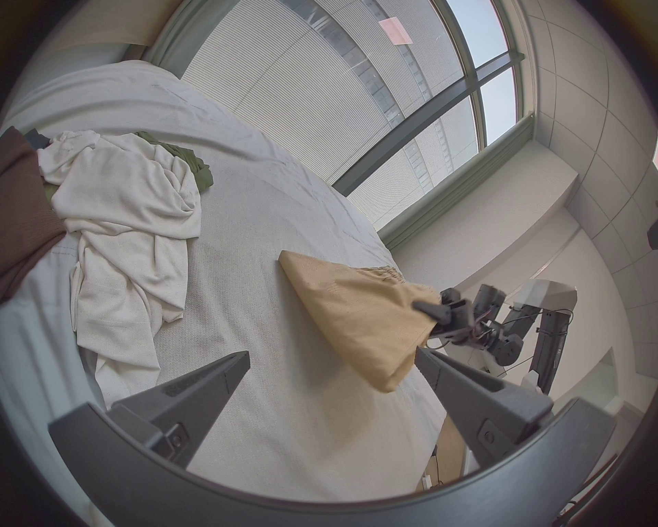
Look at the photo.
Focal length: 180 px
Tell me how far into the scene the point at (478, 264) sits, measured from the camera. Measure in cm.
around 156.9 cm
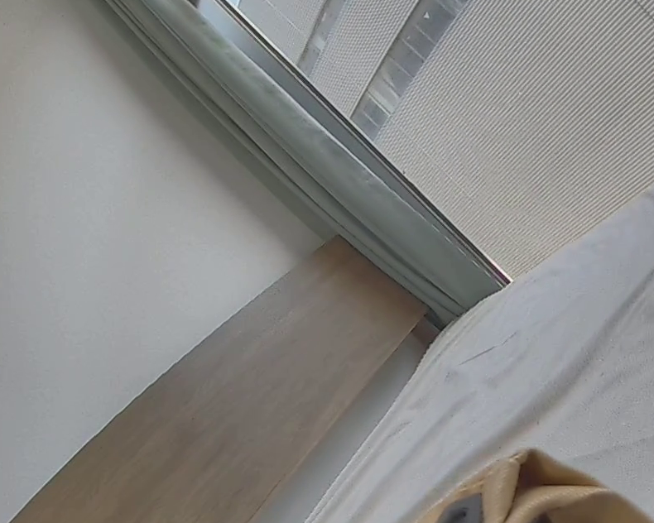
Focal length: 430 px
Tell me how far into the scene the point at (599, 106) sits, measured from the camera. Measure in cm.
around 81.0 cm
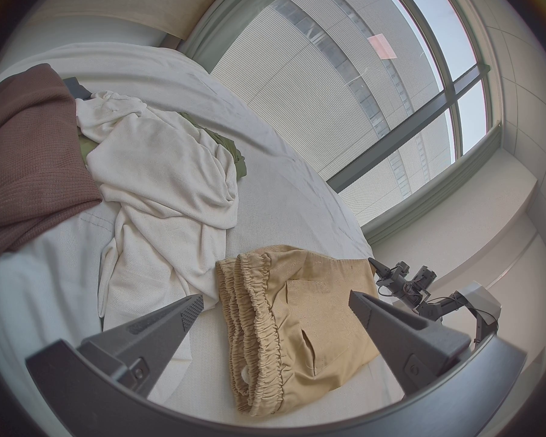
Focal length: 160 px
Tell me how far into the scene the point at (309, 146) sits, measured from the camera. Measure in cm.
around 117.8 cm
